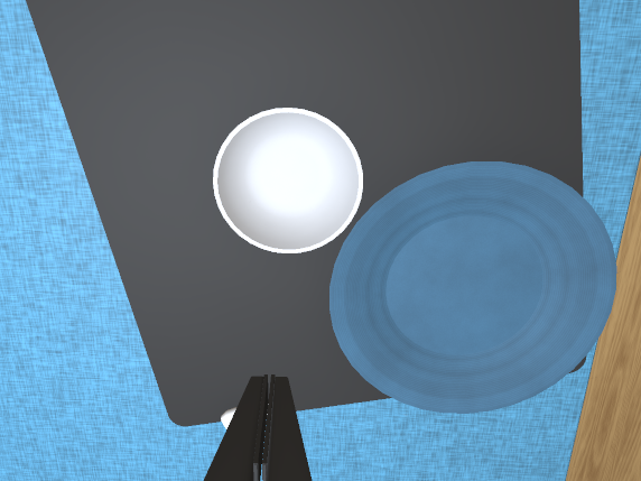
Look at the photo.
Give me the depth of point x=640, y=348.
Approx. 1337 millimetres
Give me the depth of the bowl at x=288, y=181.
Approx. 369 millimetres
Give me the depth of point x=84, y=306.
Approx. 408 millimetres
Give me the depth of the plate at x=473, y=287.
Approx. 401 millimetres
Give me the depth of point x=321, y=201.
Approx. 373 millimetres
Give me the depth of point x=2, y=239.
Approx. 386 millimetres
